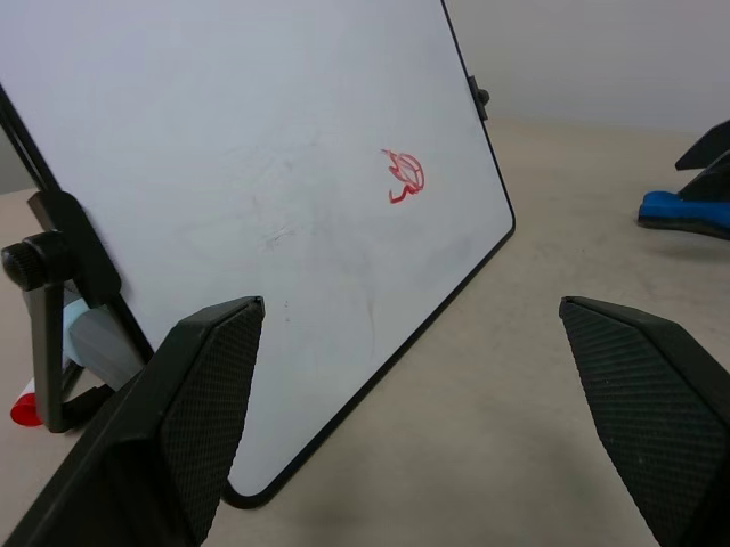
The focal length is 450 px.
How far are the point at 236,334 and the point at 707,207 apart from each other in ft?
1.17

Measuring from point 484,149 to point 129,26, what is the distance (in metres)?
0.25

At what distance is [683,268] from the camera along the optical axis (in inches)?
11.05

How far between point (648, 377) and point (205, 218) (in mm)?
142

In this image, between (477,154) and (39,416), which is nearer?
(39,416)

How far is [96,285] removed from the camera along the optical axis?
132mm

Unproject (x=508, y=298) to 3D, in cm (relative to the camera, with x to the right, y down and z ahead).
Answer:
(8.5, 1.4, 26.9)

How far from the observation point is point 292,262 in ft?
0.61

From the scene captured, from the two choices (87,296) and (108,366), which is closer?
(87,296)

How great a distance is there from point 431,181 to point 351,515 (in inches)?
7.38

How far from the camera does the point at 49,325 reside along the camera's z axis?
0.476 ft

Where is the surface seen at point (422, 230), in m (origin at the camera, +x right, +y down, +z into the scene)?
(0.033, -0.026, 0.258)

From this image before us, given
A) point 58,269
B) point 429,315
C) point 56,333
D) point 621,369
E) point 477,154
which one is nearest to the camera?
point 621,369

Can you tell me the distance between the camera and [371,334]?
0.706 ft

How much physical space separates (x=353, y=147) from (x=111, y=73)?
111mm

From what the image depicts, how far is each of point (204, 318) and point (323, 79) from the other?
0.554ft

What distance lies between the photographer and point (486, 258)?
0.31 metres

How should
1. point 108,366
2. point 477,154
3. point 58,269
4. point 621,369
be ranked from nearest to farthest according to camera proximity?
point 621,369, point 58,269, point 108,366, point 477,154

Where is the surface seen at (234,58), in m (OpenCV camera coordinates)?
(-0.053, -0.088, 0.180)

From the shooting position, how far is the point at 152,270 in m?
0.15

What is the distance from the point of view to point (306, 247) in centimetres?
19.3

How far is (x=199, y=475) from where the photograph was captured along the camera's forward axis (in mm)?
68

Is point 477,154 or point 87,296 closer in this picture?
point 87,296
